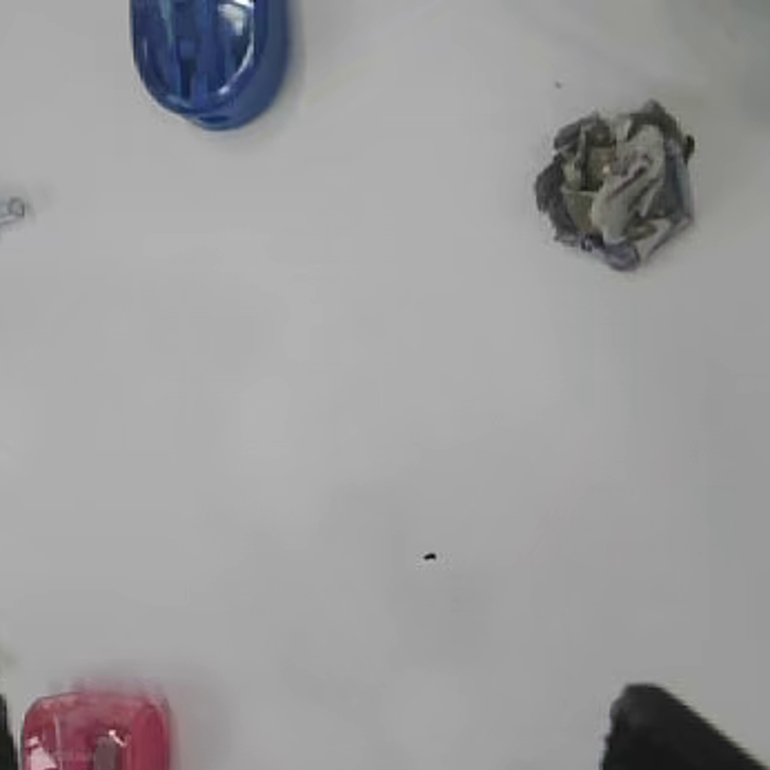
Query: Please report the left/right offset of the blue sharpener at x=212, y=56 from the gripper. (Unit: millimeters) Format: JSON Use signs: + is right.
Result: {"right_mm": -18}
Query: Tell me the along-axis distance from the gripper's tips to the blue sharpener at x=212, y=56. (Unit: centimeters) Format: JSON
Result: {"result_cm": 18.5}
